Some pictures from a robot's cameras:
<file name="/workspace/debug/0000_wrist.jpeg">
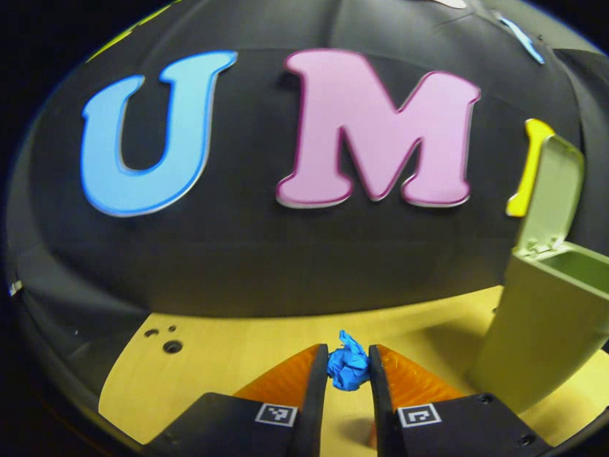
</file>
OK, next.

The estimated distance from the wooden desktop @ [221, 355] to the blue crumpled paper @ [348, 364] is 41.6 cm.
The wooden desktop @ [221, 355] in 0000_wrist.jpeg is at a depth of 40.1 cm.
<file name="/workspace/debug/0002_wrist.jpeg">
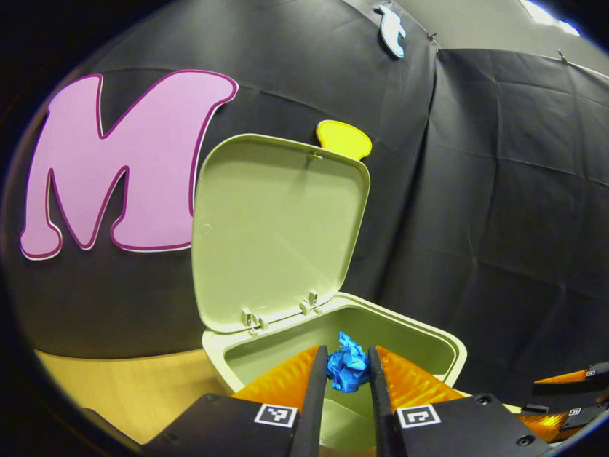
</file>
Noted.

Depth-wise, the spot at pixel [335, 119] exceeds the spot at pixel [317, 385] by 33.8 cm.
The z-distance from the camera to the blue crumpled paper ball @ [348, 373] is 10.4 cm.
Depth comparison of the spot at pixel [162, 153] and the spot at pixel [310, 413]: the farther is the spot at pixel [162, 153].
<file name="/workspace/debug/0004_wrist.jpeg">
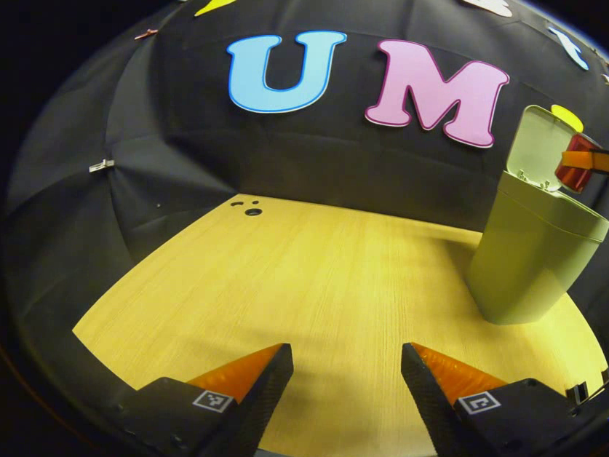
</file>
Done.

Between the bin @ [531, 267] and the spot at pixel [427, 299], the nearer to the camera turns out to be the bin @ [531, 267].
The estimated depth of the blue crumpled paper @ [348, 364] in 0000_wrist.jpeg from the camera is 10.8 cm.
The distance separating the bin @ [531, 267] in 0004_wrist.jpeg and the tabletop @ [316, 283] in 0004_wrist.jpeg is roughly 38.5 cm.
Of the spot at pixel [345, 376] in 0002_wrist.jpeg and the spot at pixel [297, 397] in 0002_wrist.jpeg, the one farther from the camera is the spot at pixel [345, 376] in 0002_wrist.jpeg.
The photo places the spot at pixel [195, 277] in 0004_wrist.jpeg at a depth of 42.0 cm.
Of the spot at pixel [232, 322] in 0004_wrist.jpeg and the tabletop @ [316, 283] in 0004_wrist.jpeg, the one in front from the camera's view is the spot at pixel [232, 322] in 0004_wrist.jpeg.
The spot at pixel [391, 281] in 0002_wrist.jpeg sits 73.2 cm from the camera.
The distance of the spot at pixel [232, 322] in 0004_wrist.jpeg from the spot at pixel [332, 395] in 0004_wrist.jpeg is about 19.3 cm.
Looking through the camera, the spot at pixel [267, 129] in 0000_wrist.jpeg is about 33.8 cm away.
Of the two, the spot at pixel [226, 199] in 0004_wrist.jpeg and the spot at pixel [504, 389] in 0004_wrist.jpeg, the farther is the spot at pixel [226, 199] in 0004_wrist.jpeg.
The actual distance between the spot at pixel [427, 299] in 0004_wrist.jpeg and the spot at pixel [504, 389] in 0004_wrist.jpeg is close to 37.6 cm.
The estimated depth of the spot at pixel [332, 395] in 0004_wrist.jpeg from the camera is 21.7 cm.
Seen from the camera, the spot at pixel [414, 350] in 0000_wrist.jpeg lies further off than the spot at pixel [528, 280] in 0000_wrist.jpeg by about 21.4 cm.
